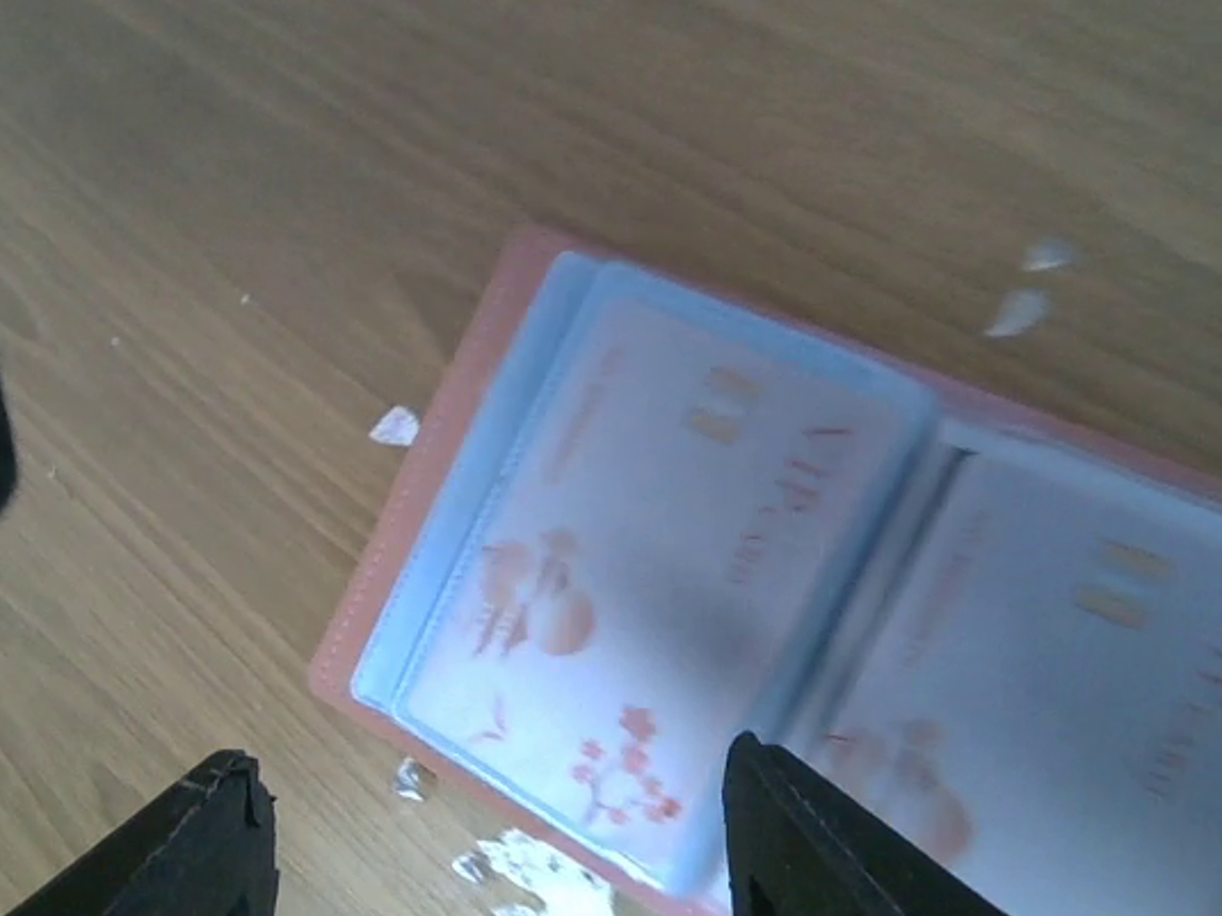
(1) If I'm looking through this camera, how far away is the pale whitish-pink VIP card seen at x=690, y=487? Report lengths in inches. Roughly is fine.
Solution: 6 inches from the camera.
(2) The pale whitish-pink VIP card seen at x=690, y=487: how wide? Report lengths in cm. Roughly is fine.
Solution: Approximately 6 centimeters.
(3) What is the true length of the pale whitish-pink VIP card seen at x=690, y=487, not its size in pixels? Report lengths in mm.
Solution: Approximately 88 millimeters.
